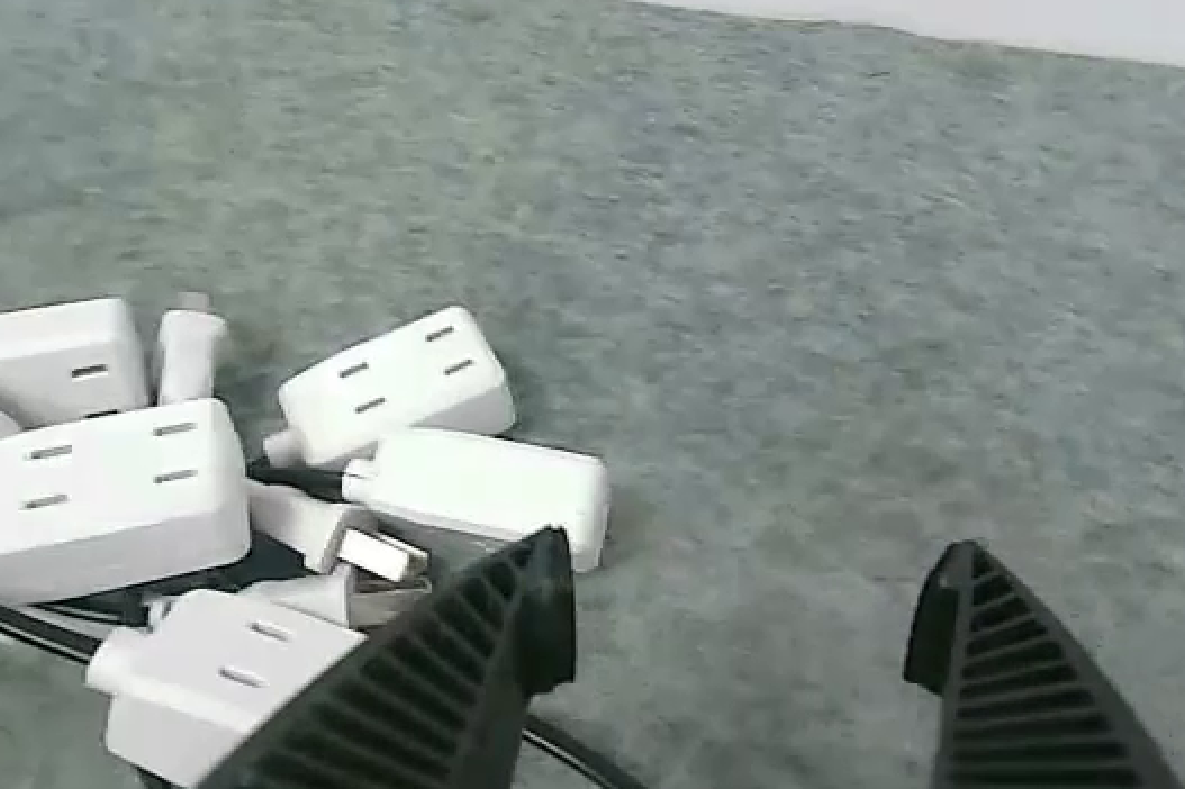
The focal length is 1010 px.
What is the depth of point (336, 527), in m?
0.202
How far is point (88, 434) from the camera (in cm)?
19.5
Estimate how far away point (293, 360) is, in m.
0.254
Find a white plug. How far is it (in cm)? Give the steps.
Pixel: (432, 372)
Edge pixels: (281, 408), (499, 365)
Span in the image = sqrt((499 - 281)^2 + (408 - 365)^2) = 222 px
Physical span: about 5.0 cm
Depth = focal length * physical span / span in the image = 1010 * 5.0 / 222 = 22.7 cm
